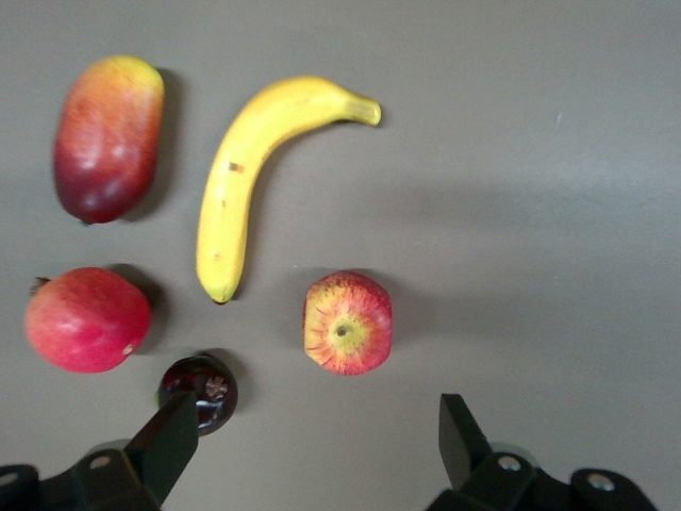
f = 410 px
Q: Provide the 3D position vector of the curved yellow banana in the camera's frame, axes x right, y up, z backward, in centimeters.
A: (-3.3, 10.6, -28.4)
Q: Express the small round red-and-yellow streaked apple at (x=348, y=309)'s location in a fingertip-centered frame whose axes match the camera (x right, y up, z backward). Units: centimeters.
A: (1.3, 2.9, -11.1)
